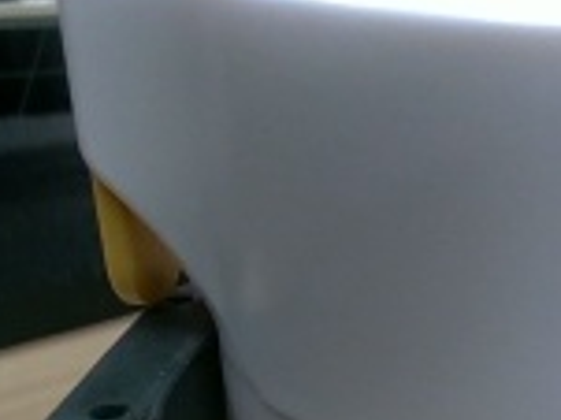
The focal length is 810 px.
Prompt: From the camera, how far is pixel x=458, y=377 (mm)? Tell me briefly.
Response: The depth of pixel x=458, y=377 is 60 millimeters.

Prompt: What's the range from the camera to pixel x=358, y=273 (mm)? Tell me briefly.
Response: In this image, the depth of pixel x=358, y=273 is roughly 61 millimeters.

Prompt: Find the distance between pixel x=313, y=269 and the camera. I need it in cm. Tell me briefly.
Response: In camera coordinates, pixel x=313, y=269 has a depth of 6.4 centimeters.

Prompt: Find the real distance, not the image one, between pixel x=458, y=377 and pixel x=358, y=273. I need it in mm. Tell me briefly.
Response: As the crow flies, pixel x=458, y=377 to pixel x=358, y=273 is 11 millimeters.

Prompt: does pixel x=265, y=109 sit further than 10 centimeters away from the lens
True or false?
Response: False.

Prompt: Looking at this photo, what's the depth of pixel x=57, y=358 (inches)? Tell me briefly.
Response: Pixel x=57, y=358 is at a depth of 19.5 inches.

